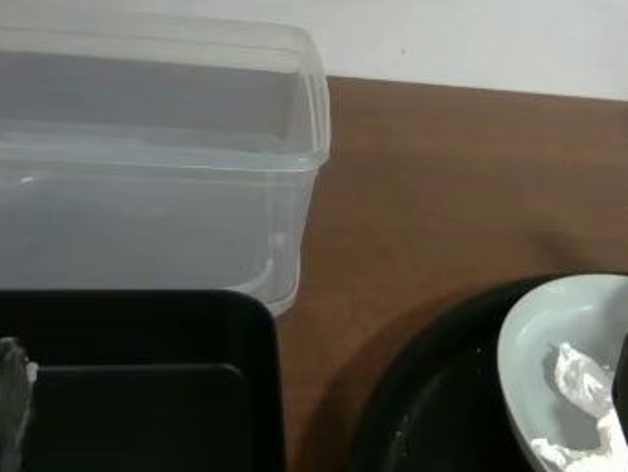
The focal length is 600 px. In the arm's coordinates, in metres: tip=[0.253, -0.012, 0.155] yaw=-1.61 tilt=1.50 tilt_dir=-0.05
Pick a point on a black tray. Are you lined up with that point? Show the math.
Black tray: pixel (431, 439)
Going straight down, the gripper lands: below the image
Error right in the image ≈ 0.068 m
Error up in the image ≈ 0.107 m
Image right, in the arm's axes = (cos(yaw), sin(yaw)) = (cos(-1.61), sin(-1.61)) = (-0.039, -0.999)
Image up, in the arm's axes = (-sin(yaw), cos(yaw)) = (0.999, -0.039)
Move = error right * image right + error up * image up = 0.068 * (-0.039, -0.999) + 0.107 * (0.999, -0.039) = (0.104, -0.072) m
New position = tip + move = (0.253, -0.012) + (0.104, -0.072) = (0.357, -0.084) m
Length of the move = sqrt(0.104^2 + (-0.072)^2) = 0.126 m
Lined up (within 0.02 m)? 0.126 >= 0.02, so no
